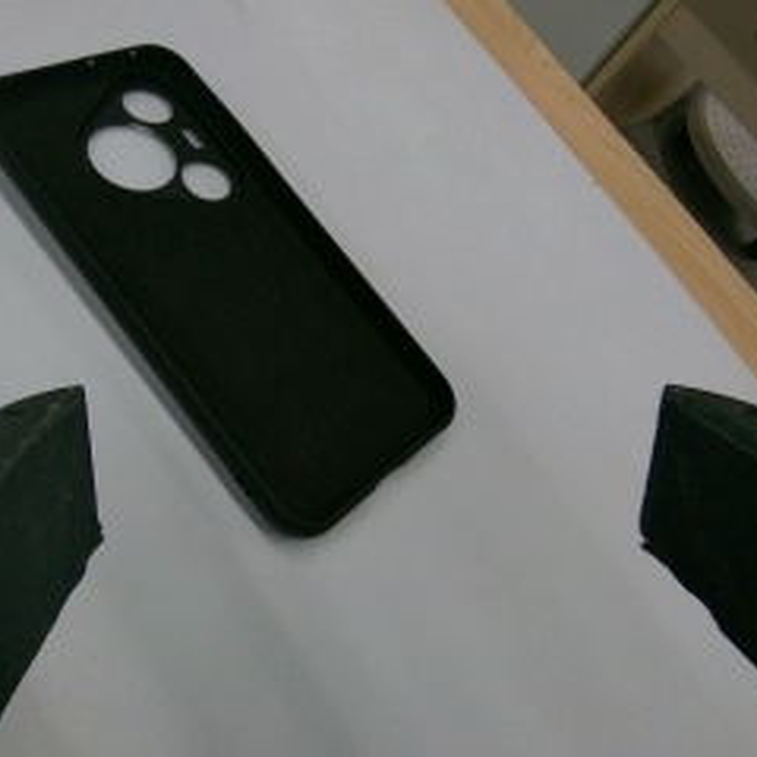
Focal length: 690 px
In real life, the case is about 17.0cm long.
